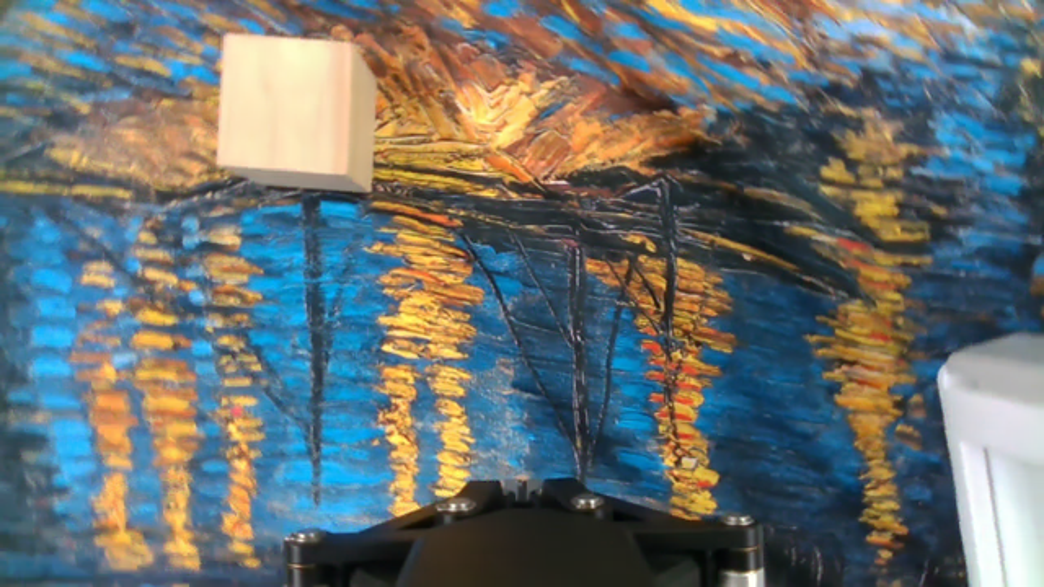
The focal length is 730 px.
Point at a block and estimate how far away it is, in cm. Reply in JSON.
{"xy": [299, 82], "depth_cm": 33.9}
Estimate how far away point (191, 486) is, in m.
0.398
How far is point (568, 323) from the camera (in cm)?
40.2
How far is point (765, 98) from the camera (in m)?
0.403
